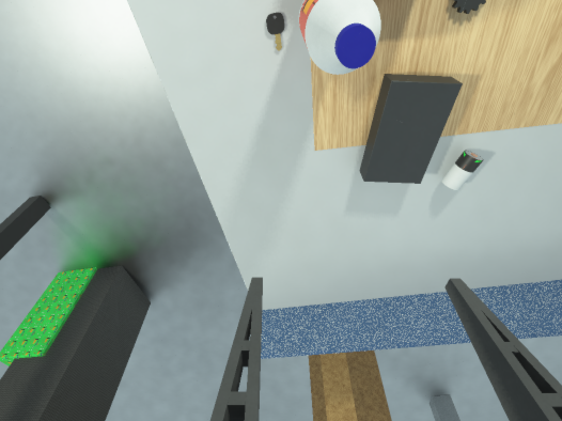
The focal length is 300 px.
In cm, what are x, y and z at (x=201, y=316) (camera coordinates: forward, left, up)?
(190.9, 52.2, -69.8)

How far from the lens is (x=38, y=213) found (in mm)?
1279

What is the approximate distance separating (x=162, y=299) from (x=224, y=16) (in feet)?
5.705

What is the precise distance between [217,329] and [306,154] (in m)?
1.809

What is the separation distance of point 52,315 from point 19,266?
46.6 centimetres

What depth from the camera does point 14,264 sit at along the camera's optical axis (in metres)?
1.591

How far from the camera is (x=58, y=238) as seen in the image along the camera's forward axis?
147.3cm

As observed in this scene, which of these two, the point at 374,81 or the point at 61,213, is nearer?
the point at 374,81

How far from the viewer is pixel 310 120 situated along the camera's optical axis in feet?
1.598

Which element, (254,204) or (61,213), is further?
(61,213)

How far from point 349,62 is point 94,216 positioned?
148.5 cm

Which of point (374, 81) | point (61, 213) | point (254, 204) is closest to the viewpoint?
point (374, 81)

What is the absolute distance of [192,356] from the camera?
7.371 ft

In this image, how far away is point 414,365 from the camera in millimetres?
2330

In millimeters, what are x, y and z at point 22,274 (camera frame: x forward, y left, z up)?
(1642, 1477, -365)

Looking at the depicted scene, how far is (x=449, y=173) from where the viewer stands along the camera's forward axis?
0.531 m

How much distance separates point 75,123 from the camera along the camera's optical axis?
1.107 metres
